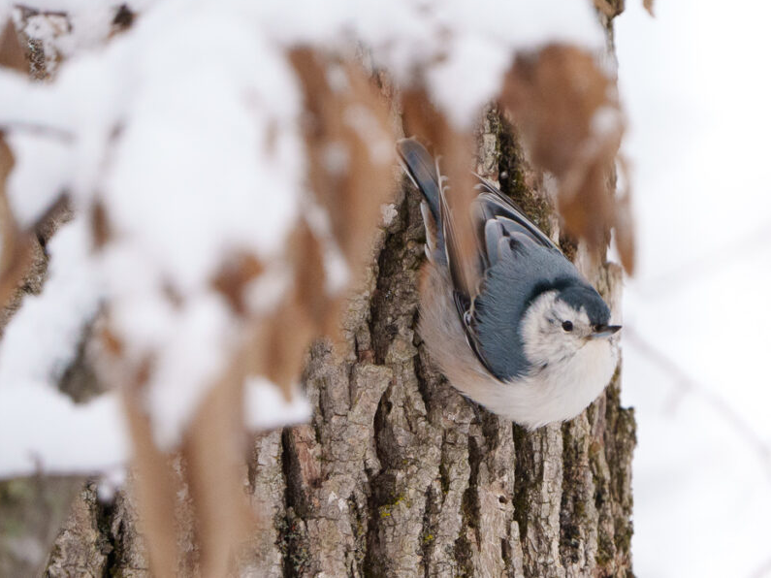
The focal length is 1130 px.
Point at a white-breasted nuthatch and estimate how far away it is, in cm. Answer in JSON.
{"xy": [509, 307], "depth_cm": 43.6}
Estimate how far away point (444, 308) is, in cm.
42.7
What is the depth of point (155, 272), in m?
0.254
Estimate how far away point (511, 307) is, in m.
0.436
